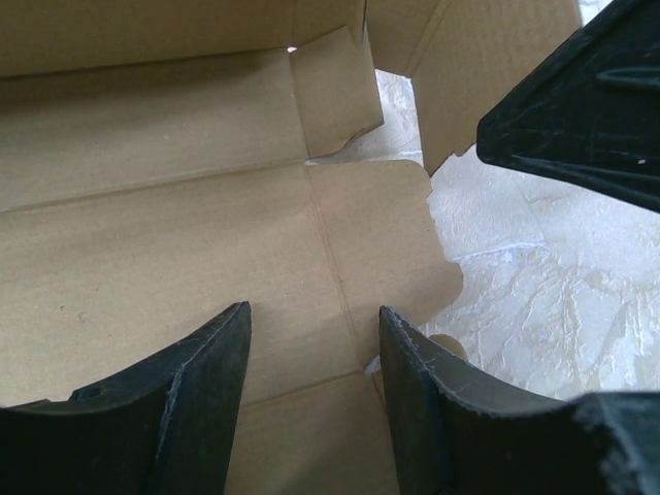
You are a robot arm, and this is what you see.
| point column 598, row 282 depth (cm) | 19 |
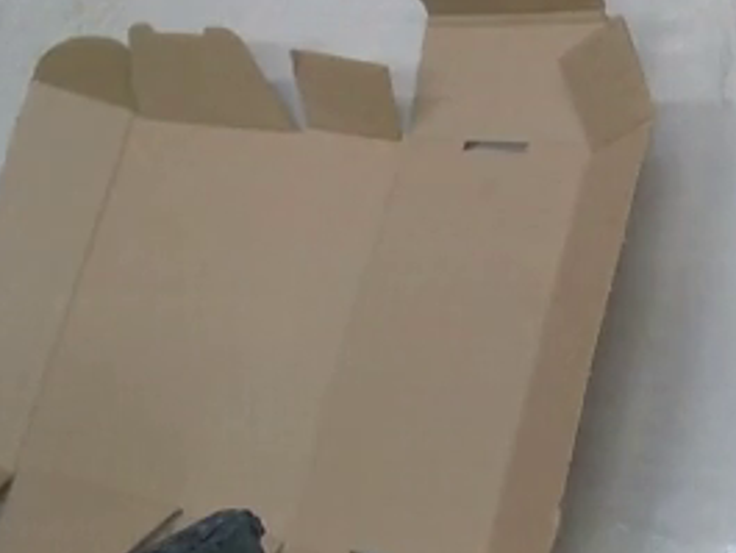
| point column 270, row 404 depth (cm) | 47 |
